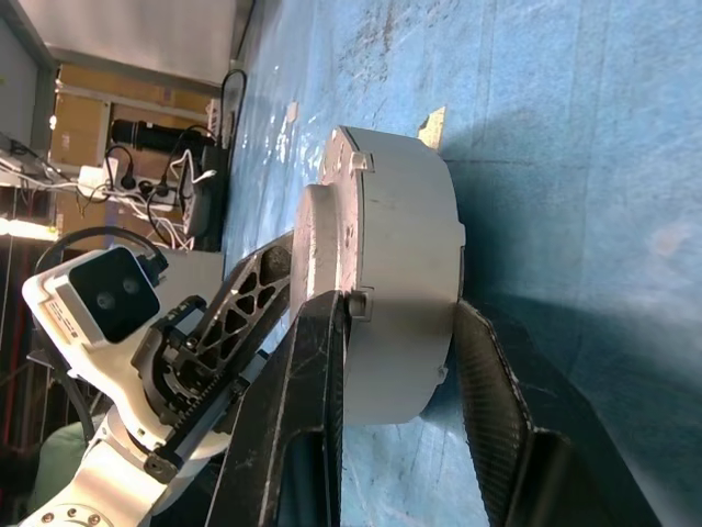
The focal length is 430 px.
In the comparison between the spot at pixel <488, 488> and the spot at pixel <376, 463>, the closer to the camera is the spot at pixel <488, 488>.
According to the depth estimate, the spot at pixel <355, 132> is 11.4 centimetres from the camera.
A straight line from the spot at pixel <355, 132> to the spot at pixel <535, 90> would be 4.6 centimetres long.
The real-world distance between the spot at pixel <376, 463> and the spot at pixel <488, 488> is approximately 9.4 centimetres.
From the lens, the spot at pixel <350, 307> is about 9.2 centimetres away.
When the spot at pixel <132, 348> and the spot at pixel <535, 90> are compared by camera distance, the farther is the spot at pixel <132, 348>.
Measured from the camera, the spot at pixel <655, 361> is 7.5 centimetres away.
